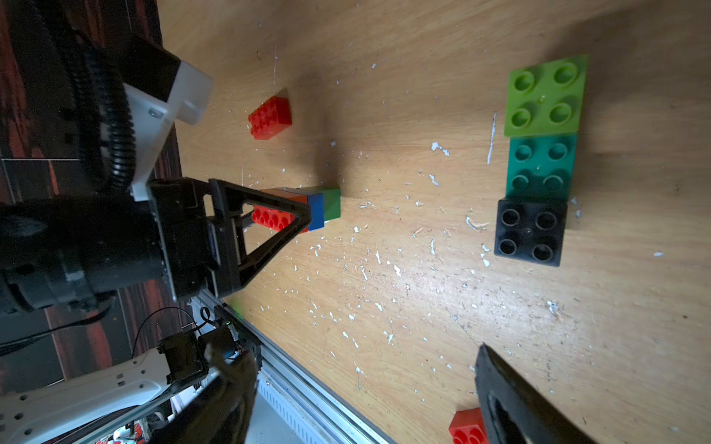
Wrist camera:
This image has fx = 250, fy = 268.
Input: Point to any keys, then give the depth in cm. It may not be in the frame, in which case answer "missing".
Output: missing
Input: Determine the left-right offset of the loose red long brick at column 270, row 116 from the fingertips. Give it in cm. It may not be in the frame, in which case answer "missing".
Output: Left by 11.3 cm
